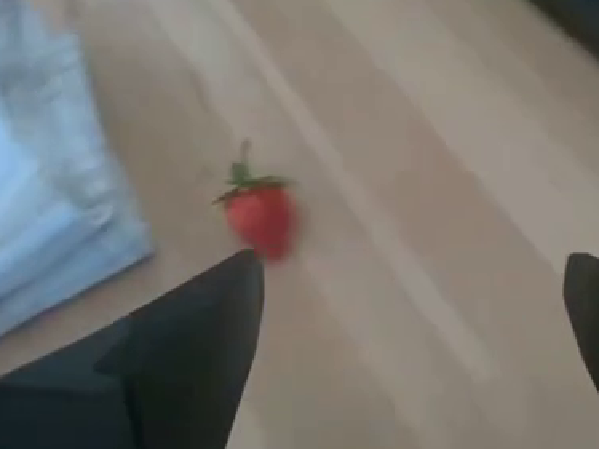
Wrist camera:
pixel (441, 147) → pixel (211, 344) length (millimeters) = 195
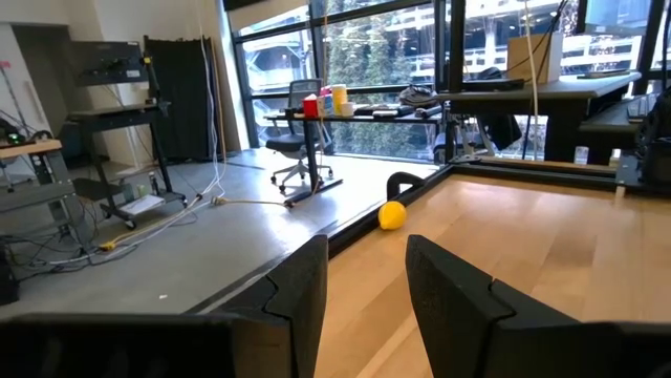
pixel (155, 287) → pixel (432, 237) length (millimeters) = 1670
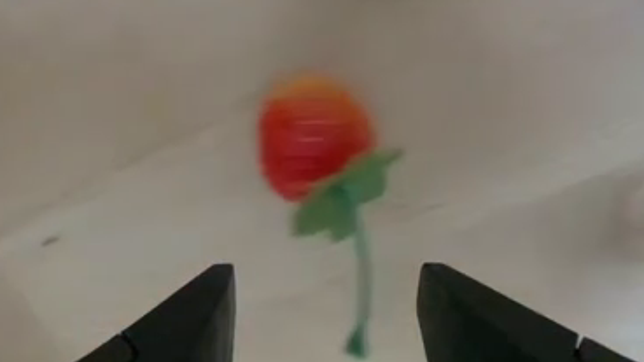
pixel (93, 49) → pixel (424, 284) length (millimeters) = 85
